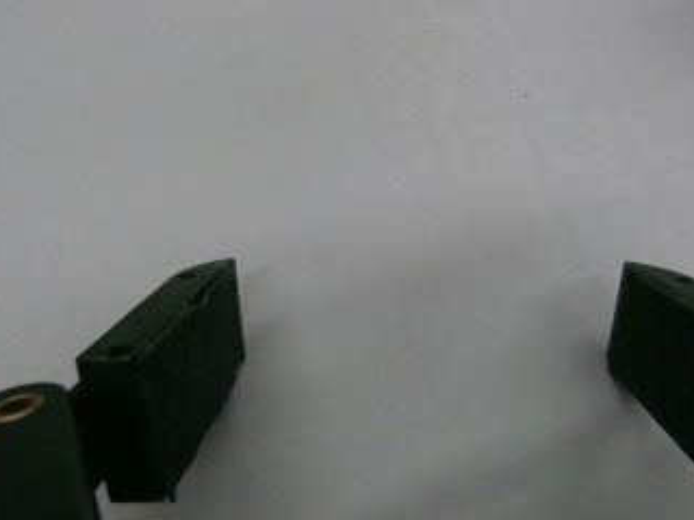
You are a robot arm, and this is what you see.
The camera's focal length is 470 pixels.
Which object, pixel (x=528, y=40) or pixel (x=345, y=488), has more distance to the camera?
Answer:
pixel (x=528, y=40)
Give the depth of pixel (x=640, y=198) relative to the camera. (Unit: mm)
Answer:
126
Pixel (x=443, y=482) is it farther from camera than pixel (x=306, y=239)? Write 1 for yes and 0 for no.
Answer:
0
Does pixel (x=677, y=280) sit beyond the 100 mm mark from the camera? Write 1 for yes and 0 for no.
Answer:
0
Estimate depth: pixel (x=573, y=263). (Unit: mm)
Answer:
117
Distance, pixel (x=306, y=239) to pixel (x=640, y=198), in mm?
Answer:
94
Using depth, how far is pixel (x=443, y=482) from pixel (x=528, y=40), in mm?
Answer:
143
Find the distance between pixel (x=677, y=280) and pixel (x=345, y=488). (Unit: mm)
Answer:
75
